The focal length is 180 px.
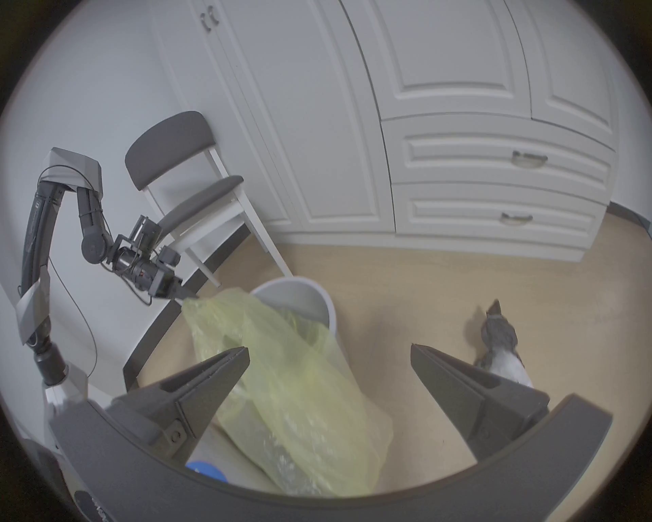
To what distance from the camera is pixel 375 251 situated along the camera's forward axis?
0.689m

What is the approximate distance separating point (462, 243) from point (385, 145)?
0.415 meters

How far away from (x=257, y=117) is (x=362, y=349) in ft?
2.603

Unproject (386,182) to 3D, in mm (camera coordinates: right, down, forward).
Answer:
(186, -239, 488)

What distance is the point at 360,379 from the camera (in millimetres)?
375

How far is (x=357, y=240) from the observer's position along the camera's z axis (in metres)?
0.724

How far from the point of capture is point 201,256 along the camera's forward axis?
920 millimetres

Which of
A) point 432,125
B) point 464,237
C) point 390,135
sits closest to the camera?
point 432,125

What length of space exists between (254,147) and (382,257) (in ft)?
2.113

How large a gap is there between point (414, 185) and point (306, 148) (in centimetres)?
35.3

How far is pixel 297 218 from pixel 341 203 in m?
0.228

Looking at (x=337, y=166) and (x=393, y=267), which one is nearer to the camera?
(x=337, y=166)

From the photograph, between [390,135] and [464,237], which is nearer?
[390,135]

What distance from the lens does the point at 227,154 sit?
2.044 feet

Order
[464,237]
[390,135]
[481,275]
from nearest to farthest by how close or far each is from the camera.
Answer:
[390,135], [481,275], [464,237]

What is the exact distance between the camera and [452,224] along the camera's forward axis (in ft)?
1.577

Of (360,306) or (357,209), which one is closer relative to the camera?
(360,306)

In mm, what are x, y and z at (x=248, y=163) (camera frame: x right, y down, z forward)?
(-317, -402, 630)

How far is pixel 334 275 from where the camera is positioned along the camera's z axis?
2.184 feet

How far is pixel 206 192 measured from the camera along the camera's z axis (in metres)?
0.378

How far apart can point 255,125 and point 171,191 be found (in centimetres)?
62.8

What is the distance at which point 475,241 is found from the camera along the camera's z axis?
48.5cm

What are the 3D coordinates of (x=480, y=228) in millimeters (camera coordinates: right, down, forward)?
(491, -105, 442)
